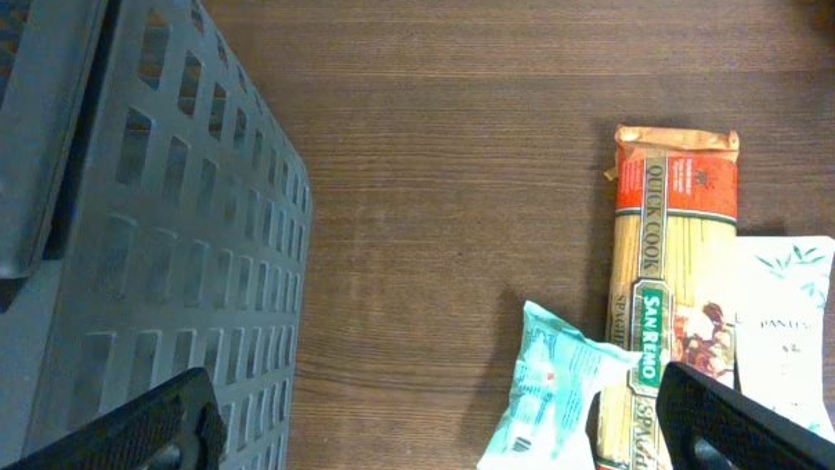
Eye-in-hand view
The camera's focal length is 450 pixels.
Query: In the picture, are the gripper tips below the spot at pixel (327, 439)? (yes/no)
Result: No.
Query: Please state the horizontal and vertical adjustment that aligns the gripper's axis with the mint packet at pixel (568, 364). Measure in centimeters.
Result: The sideways and vertical offset from the gripper's axis to the mint packet at pixel (568, 364) is 8.9 cm right and 14.4 cm down.
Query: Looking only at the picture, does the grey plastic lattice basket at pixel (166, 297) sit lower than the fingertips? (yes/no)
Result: No.
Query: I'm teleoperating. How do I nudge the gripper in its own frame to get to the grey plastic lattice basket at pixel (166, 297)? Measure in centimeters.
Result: The TCP reaches the grey plastic lattice basket at pixel (166, 297) after a tool-frame translation of 10.0 cm left, 2.2 cm down and 6.6 cm forward.
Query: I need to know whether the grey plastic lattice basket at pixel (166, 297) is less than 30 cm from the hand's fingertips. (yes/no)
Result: yes
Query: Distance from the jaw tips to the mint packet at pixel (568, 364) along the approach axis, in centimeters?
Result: About 16.6 cm, forward only.
